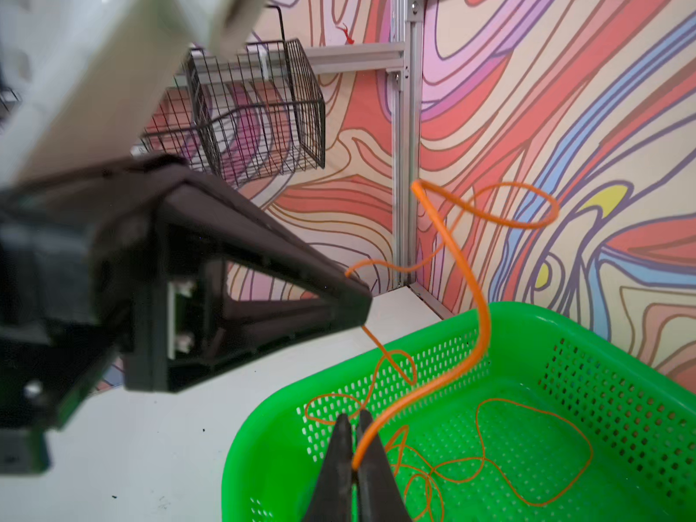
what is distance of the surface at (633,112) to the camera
24.5 cm

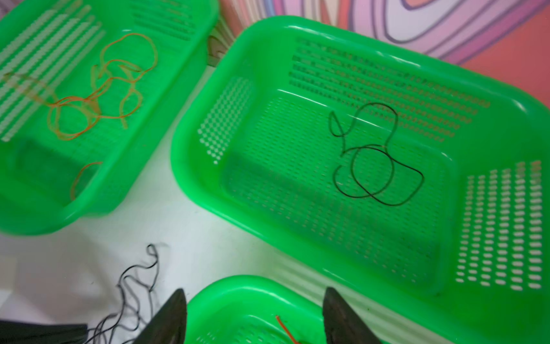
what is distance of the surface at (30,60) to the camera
28.4 cm

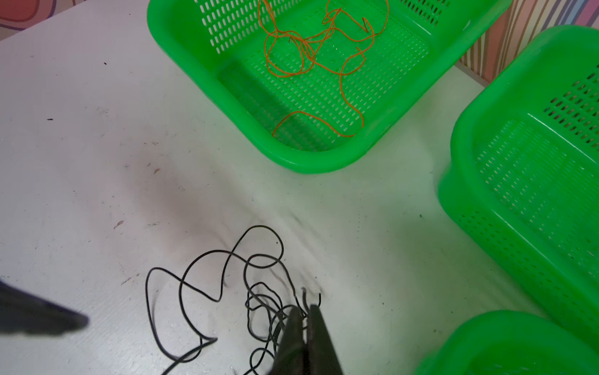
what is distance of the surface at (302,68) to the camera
33.5 cm

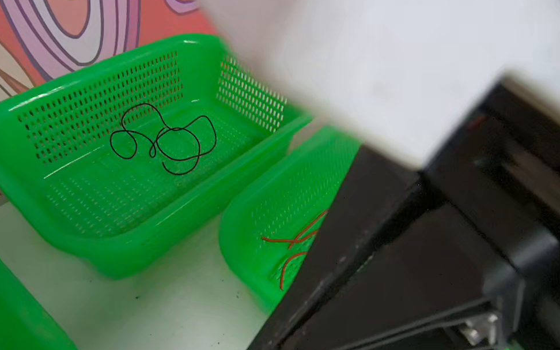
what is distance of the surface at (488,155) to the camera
9.3 cm

